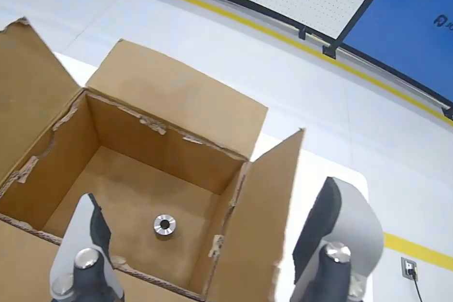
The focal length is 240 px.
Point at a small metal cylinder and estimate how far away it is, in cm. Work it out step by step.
Location: (164, 224)
Edges: (164, 214), (164, 239)
Span in the image = 239 - 214 = 25 px
True span ≈ 4.5 cm
Distance from the camera = focal length * true span / span in the image = 240 * 4.5 / 25 = 43.2 cm
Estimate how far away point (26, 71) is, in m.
0.294
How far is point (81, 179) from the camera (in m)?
0.464
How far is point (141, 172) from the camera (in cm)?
50.3
